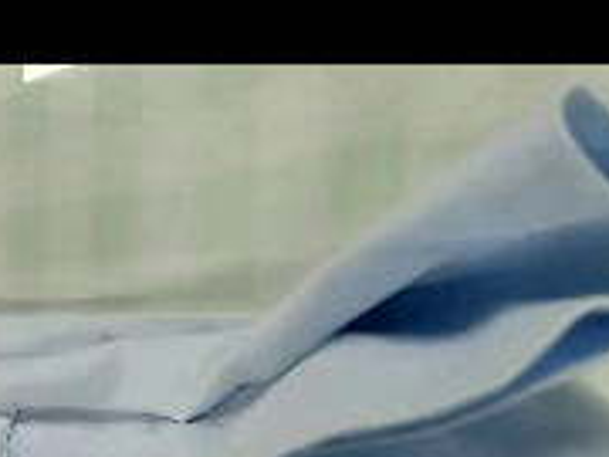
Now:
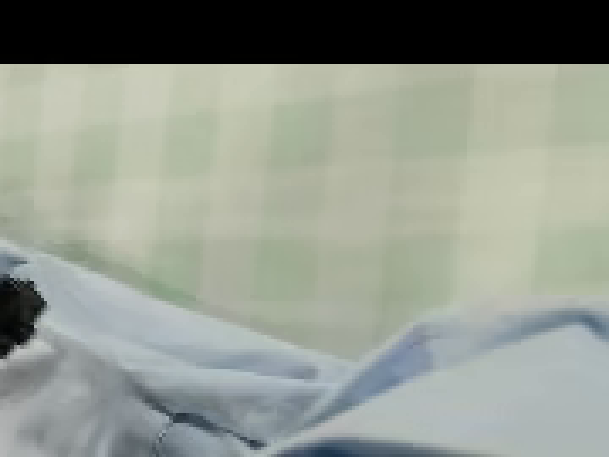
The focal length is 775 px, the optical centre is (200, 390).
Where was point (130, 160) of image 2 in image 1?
[62, 246]
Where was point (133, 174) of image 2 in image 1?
[66, 261]
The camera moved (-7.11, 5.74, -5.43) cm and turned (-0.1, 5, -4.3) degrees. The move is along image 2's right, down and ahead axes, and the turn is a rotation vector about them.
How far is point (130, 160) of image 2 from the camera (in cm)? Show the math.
In image 1: (62, 246)
Lens distortion: small
Without the rotation = (62, 246) rotated by (0.1, -5, 4.3) degrees = (3, 229)
Shift in x = 3 - 130 = -127 px
Pixels from centre = 3 - 200 = -197 px
Depth = (focal length · move right - pixels from centre · move ahead) / shift = (775 · (-7.11) - (-197) · (-5.43)) / (-127) = (-5510.25 - 1069.71) / (-127) = -6579.96 / (-127) = 51.8 cm
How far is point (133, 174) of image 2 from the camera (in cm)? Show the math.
In image 1: (66, 261)
Lens distortion: small
Without the rotation = (66, 261) rotated by (0.1, -5, 4.3) degrees = (6, 245)
Shift in x = 6 - 133 = -127 px
Pixels from centre = 6 - 200 = -194 px
Depth = (focal length · move right - pixels from centre · move ahead) / shift = (775 · (-7.11) - (-194) · (-5.43)) / (-127) = (-5510.25 - 1053.42) / (-127) = -6563.67 / (-127) = 51.7 cm
